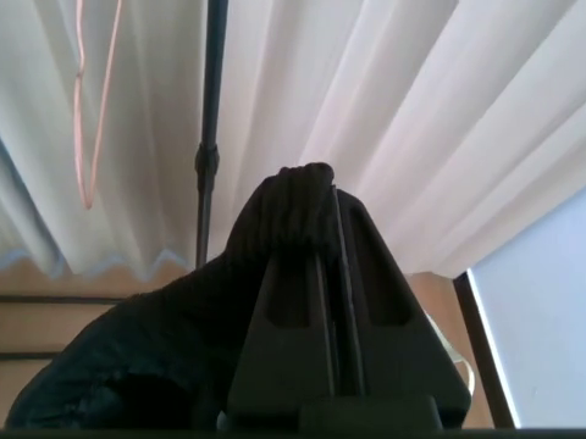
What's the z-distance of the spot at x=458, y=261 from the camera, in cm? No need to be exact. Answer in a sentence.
The distance from the camera to the spot at x=458, y=261 is 128 centimetres.
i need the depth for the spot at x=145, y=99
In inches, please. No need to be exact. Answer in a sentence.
From where the picture was taken, the spot at x=145, y=99 is about 30 inches away.
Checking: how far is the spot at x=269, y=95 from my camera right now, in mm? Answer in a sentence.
The spot at x=269, y=95 has a depth from the camera of 757 millimetres.
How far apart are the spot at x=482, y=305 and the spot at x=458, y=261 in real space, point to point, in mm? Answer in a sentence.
In the real scene, the spot at x=482, y=305 and the spot at x=458, y=261 are separated by 159 millimetres, point to point.
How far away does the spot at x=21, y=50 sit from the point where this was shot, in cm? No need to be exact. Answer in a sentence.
Looking through the camera, the spot at x=21, y=50 is about 62 centimetres away.
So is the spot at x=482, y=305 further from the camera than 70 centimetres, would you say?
yes
